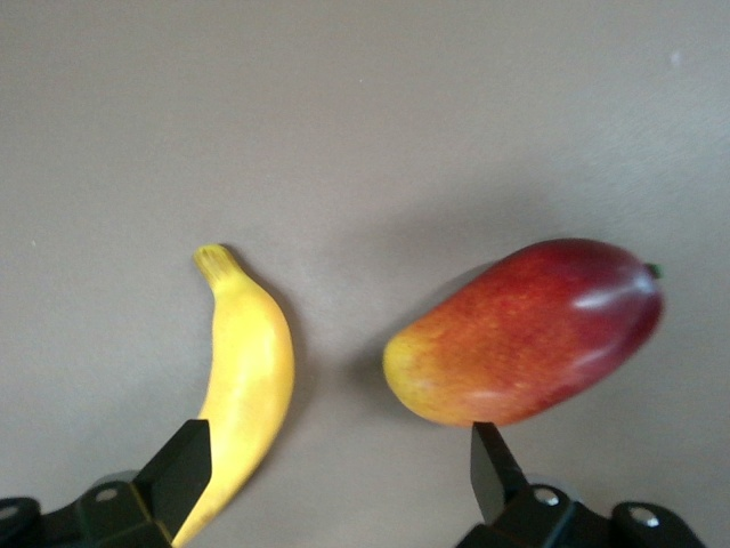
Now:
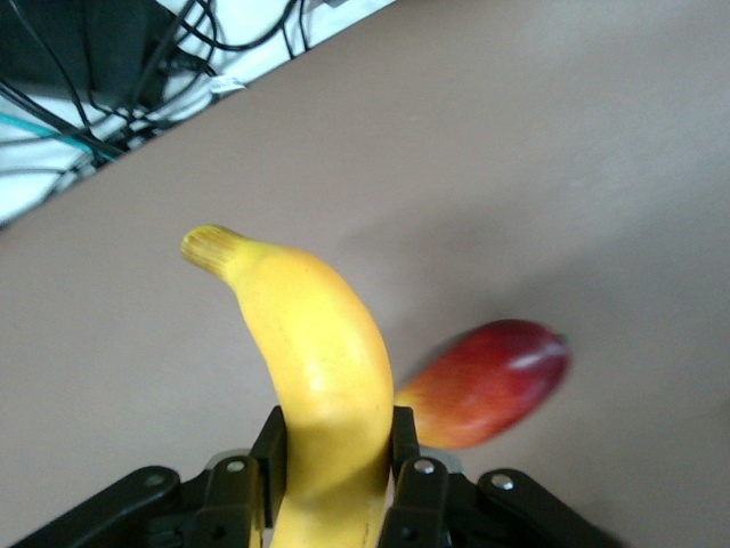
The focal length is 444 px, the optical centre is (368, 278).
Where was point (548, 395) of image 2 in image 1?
[627, 356]
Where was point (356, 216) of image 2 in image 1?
[354, 81]
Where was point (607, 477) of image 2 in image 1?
[680, 486]
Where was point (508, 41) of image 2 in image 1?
out of view
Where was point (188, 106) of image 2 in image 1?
out of view
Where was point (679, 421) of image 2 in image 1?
out of view
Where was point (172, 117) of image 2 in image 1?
out of view
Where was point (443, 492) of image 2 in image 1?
on the gripper
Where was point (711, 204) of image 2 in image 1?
out of view
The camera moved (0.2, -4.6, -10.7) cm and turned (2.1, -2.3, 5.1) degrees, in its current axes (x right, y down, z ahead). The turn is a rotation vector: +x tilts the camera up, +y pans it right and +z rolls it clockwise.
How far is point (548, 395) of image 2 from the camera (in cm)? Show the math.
Same point in image 1: (627, 356)
Lens distortion: small
Without the rotation = (627, 356) rotated by (-2.1, 2.3, -5.1) degrees = (660, 350)
Disparity in x = 660 - 548 = 112 px
Pixels from centre = 660 - 368 = 292 px
Depth = (focal length * move right - pixels from centre * move ahead) / disparity = (444 * 0.2 - 292 * (-10.7)) / 112 = (88.8 - (-3124.4)) / 112 = 3213.2 / 112 = 28.7 cm
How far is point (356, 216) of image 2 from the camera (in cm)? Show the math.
Same point in image 1: (354, 81)
Lens distortion: small
Without the rotation = (354, 81) rotated by (-2.1, 2.3, -5.1) degrees = (355, 102)
Disparity in y = 102 - 216 = -114 px
Pixels from centre = 102 - 278 = -176 px
Depth = (focal length * move down - pixels from centre * move ahead) / disparity = (444 * (-4.6) - (-176) * (-10.7)) / (-114) = (-2042.4 - 1883.2) / (-114) = -3925.6 / (-114) = 34.4 cm
